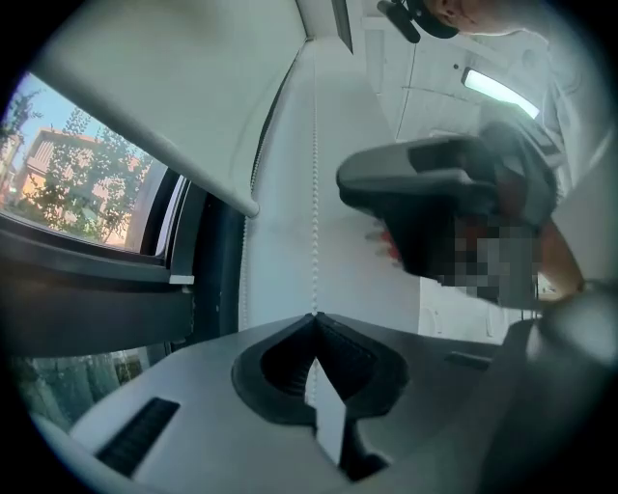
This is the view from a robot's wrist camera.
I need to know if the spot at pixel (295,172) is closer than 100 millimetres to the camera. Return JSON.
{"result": false}
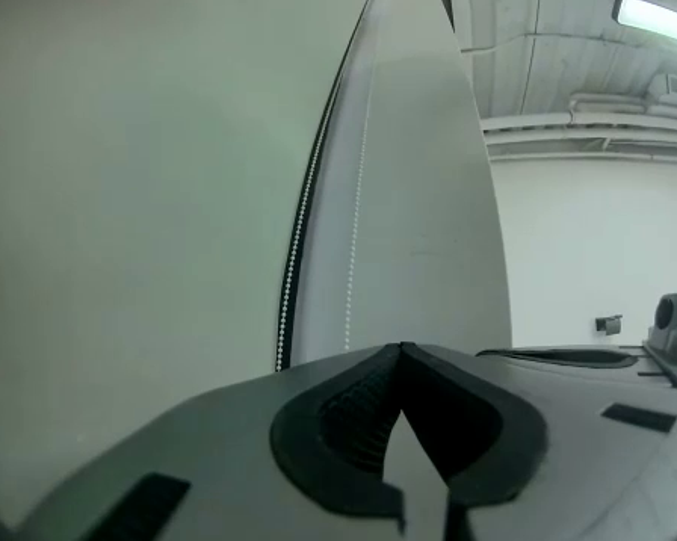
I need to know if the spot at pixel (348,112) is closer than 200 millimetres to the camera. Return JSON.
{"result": false}
